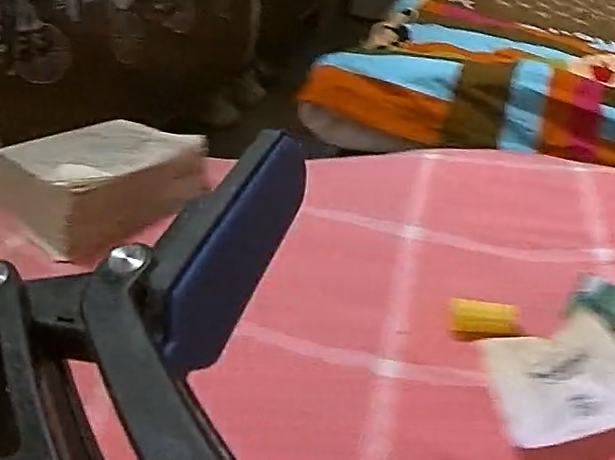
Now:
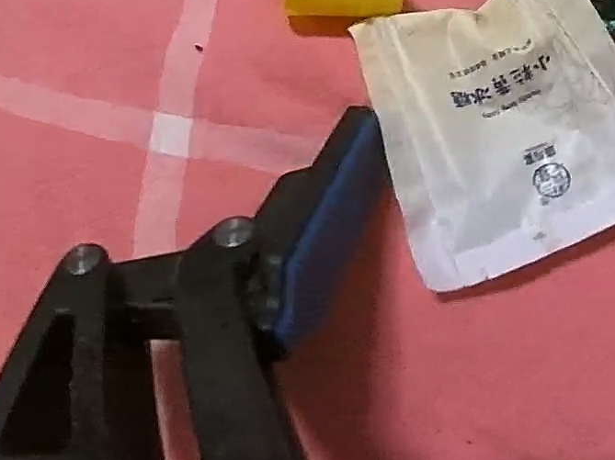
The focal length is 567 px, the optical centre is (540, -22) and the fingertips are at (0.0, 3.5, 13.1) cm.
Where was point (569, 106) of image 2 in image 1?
[596, 376]
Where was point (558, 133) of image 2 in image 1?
[589, 389]
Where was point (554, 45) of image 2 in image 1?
[589, 349]
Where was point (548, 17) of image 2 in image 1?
[587, 336]
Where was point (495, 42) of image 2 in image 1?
[556, 349]
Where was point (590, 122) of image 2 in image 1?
[608, 383]
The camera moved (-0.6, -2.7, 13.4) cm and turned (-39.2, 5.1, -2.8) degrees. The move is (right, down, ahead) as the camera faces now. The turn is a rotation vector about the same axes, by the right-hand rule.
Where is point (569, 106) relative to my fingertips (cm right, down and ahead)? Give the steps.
In image 1: (596, 376)
Lens distortion: too large to triangulate
Depth ≈ 12.0 cm
Right of the camera = (x - centre x) * depth / focal length = (569 - 540) * 12.0 / 567 = 0.6 cm
Down from the camera = (y - centre y) * depth / focal length = (106 - (-22)) * 12.0 / 567 = 2.7 cm
Offset = (right, down, depth) - fingertips = (0.6, 2.7, 12.0) - (0.0, 3.5, 13.1) = (0.6, -0.8, -1.1) cm
Between the fingers? yes
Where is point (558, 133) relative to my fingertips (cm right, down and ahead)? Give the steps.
In image 1: (589, 389)
Lens distortion: too large to triangulate
Depth ≈ 11.6 cm
Right of the camera = (x - centre x) * depth / focal length = (558 - 540) * 11.6 / 567 = 0.4 cm
Down from the camera = (y - centre y) * depth / focal length = (133 - (-22)) * 11.6 / 567 = 3.2 cm
Offset = (right, down, depth) - fingertips = (0.4, 3.2, 11.6) - (0.0, 3.5, 13.1) = (0.4, -0.3, -1.5) cm
Between the fingers? yes
